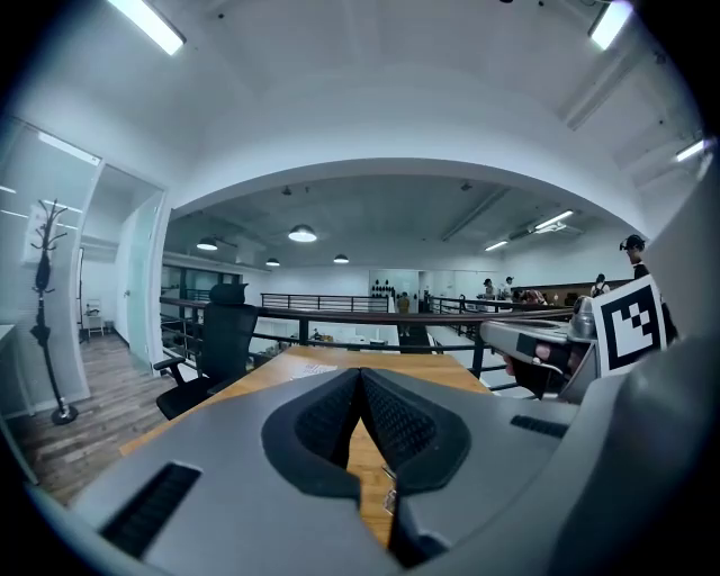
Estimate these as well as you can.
Compute the depth of pixel (245,386) in camera coordinates. Give it in cm.
Approximately 54.8 centimetres

need distance pixel (216,190) to pixel (338,360)
Give it in cm.
Approximately 224.1 centimetres

Checking: how far is pixel (232,350) from my camera right now (cm)?
Approximately 104.1 centimetres

How far is pixel (251,320) from where the picture was taken (cm)?
Approximately 108.7 centimetres

